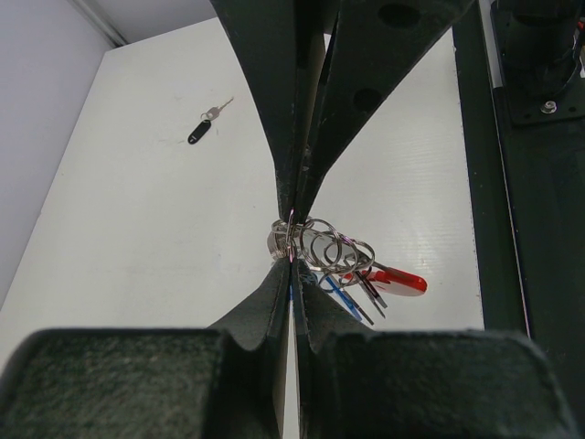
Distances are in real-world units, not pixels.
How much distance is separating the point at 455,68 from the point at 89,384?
52.0 centimetres

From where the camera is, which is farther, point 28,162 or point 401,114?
point 28,162

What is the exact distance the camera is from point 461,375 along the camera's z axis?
0.03 m

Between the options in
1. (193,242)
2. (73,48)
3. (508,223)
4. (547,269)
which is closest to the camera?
(547,269)

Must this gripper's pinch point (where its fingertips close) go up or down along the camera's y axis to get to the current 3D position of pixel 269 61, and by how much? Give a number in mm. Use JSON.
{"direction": "up", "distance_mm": 59}

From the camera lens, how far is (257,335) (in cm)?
7.3

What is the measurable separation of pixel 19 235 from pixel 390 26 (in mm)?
730

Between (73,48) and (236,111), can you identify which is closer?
(236,111)

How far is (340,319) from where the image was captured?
8.5 centimetres

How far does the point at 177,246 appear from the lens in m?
0.50

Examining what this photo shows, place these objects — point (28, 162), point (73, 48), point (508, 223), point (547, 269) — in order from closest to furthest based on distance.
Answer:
point (547, 269), point (508, 223), point (28, 162), point (73, 48)

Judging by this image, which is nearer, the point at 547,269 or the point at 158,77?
the point at 547,269

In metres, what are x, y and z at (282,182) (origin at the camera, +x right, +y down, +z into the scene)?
(-0.004, -0.016, 0.136)

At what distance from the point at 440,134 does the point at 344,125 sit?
0.36m

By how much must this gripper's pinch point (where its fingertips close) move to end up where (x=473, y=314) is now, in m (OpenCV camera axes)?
(0.170, 0.067, 0.186)

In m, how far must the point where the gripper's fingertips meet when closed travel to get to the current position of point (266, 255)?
0.29

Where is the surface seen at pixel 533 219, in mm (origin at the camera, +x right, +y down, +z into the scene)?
(233, -5, 346)

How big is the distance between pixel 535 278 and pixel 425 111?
22.9 centimetres

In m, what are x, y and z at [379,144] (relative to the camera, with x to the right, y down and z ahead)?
(0.107, -0.101, 0.446)

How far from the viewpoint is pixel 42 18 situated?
66.6 centimetres

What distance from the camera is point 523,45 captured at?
0.38 meters

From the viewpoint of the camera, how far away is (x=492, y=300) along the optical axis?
33.5 centimetres

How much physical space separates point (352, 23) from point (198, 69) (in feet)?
2.09

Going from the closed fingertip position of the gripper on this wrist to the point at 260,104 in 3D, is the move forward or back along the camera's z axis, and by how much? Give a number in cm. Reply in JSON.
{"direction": "back", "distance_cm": 4.2}

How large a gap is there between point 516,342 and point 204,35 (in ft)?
2.51

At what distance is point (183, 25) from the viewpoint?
0.77m

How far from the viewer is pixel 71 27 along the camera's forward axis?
28.34 inches
